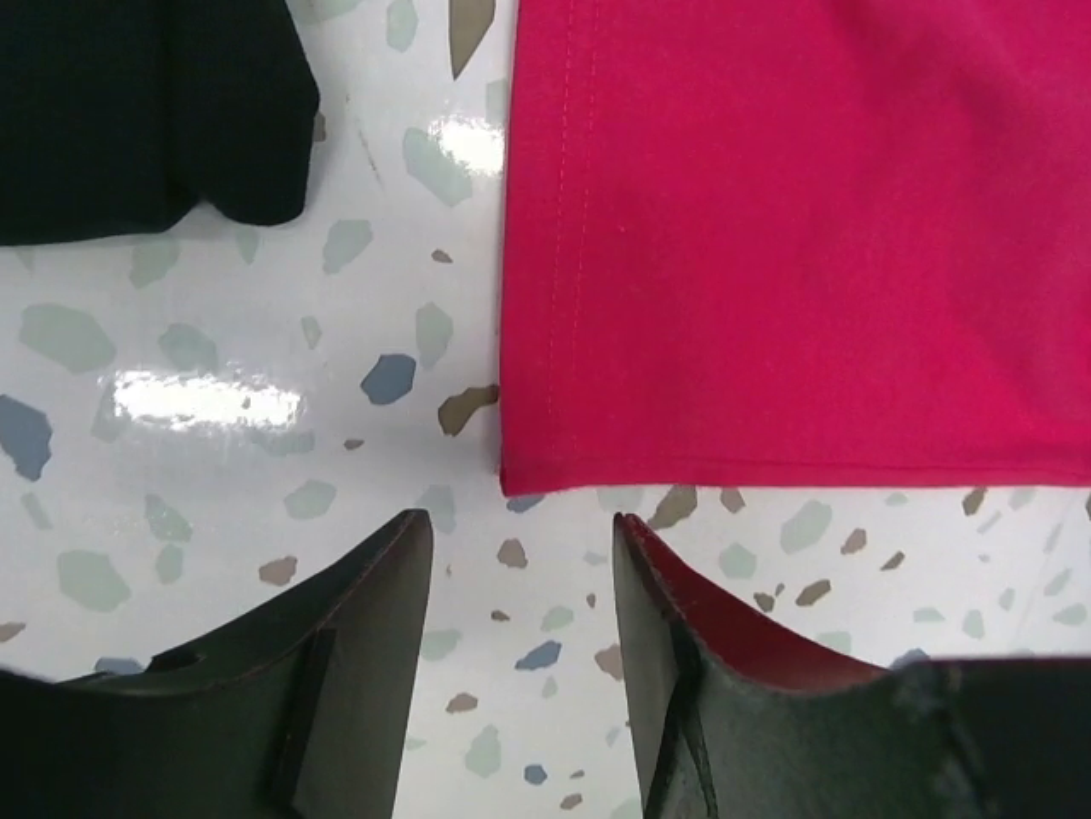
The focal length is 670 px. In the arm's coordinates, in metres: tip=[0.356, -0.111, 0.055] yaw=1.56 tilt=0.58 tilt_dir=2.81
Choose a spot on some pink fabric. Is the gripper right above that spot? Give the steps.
Pink fabric: at (796, 248)
Spot straight below the gripper: (494, 457)
Offset right in the image ≈ 0.087 m
Offset up in the image ≈ 0.057 m
Image right, in the arm's axes = (cos(yaw), sin(yaw)) = (cos(1.56), sin(1.56)) = (0.011, 1.000)
Image up, in the arm's axes = (-sin(yaw), cos(yaw)) = (-1.000, 0.011)
Move = offset right · image right + offset up · image up = 0.087 · (0.011, 1.000) + 0.057 · (-1.000, 0.011) = (-0.056, 0.088) m
Goal = tip + move = (0.356, -0.111) + (-0.056, 0.088) = (0.300, -0.023) m
Distance to move = √((-0.056)² + 0.088²) = 0.104 m
Lined up (within 0.02 m)? 0.104 ≥ 0.02, so no
